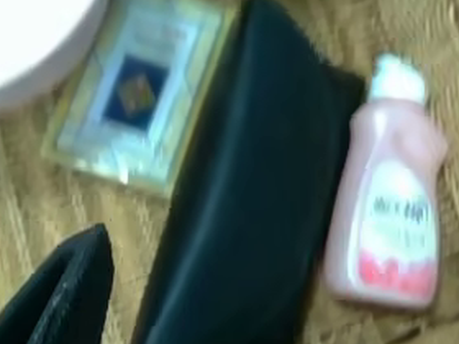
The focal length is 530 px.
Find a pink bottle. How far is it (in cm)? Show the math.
Position in the image: (382, 246)
Endpoints: (377, 303), (407, 64)
Size in the image = √((407 - 377)² + (303 - 64)²) = 241 px
Actual size ≈ 10.7 cm
Depth = focal length · actual size / size in the image = 530 · 10.7 / 241 = 23.5 cm
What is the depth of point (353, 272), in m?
0.236
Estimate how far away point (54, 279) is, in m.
0.098
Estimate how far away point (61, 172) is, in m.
0.255
